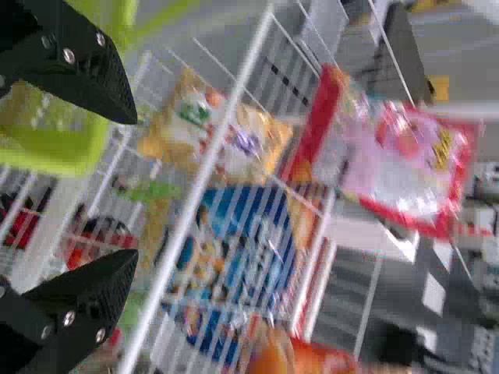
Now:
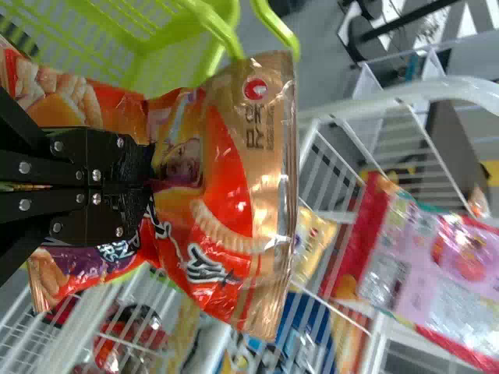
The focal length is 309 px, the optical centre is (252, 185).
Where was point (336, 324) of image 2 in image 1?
[292, 207]
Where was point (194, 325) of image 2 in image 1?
[162, 222]
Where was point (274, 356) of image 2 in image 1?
[237, 237]
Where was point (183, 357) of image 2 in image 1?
[155, 249]
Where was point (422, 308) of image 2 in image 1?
[365, 181]
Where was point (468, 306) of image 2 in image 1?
[402, 178]
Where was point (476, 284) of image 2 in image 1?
[411, 160]
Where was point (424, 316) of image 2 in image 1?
[366, 188]
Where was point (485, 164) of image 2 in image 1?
[431, 81]
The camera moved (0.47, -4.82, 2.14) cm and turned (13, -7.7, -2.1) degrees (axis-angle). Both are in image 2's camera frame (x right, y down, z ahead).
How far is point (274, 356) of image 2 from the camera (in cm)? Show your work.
In image 1: (237, 237)
Lens distortion: small
With the camera's turn undone = (237, 237) rotated by (-13, 7.7, 2.1) degrees = (276, 314)
Parallax in y = 314 − 356 = -42 px
Pixels from centre = 314 − 185 = 129 px
Depth = (focal length × move down − pixels from centre × move ahead) ÷ parallax = (309 × (-4.82) − 129 × 2.14) ÷ (-42) = (-1489.38 − 276.06) ÷ (-42) = -1765.44 ÷ (-42) = 42.0 cm
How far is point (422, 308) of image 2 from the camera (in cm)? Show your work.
In image 1: (365, 181)
Lens distortion: small
With the camera's turn undone = (365, 181) rotated by (-13, 7.7, 2.1) degrees = (417, 260)
Parallax in y = 260 − 308 = -48 px
Pixels from centre = 260 − 185 = 75 px
Depth = (focal length × move down − pixels from centre × move ahead) ÷ parallax = (309 × (-4.82) − 75 × 2.14) ÷ (-48) = (-1489.38 − 160.5) ÷ (-48) = -1649.88 ÷ (-48) = 34.4 cm
